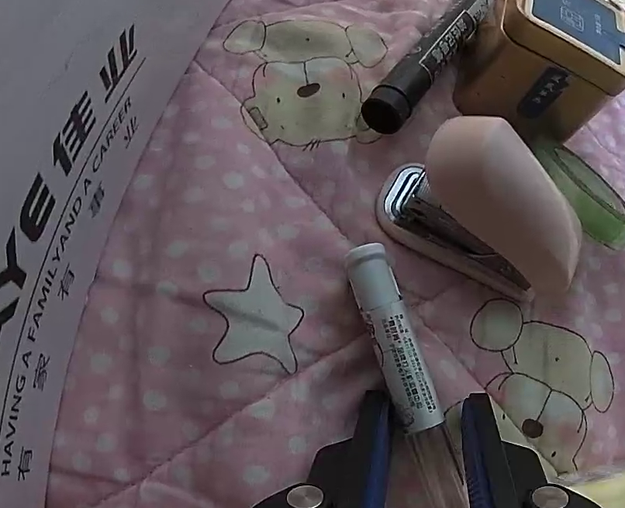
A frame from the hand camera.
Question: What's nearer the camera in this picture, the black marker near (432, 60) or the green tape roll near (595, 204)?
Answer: The green tape roll is the nearer one.

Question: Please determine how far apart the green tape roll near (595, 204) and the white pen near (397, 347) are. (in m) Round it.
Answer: Close to 0.08 meters.

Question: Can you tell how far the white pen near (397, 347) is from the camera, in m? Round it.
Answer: That's 0.11 meters.

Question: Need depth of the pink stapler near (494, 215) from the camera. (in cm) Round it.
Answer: The pink stapler near (494, 215) sits about 11 centimeters away.

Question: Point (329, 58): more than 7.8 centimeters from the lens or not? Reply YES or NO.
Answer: YES

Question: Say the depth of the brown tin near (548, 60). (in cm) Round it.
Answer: Looks like 13 centimeters.

